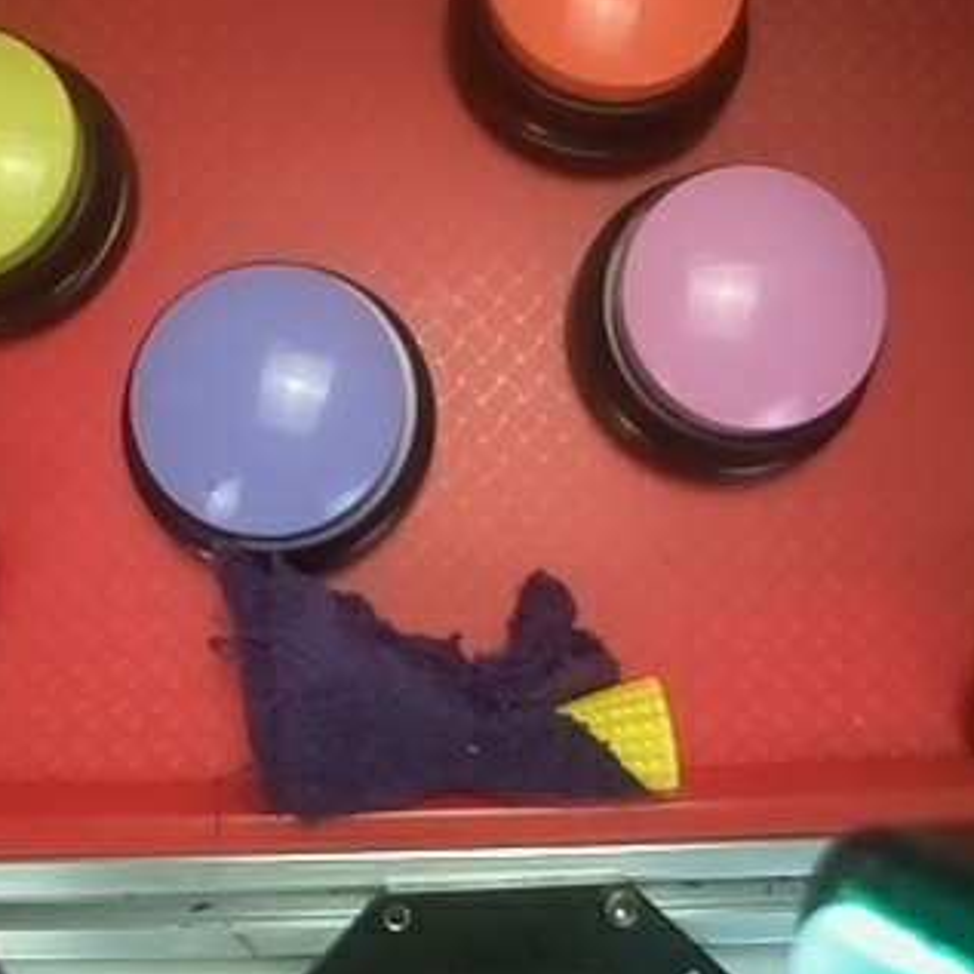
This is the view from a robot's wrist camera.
> If I put my fingers on the right side of the pink button at (748, 296), from the camera's view, are they between the pink button at (748, 296) and the purple button at (281, 400)?
No.
> Should the camera swing right or left to carry the purple button at (281, 400) away from the centre of the view?
Right.
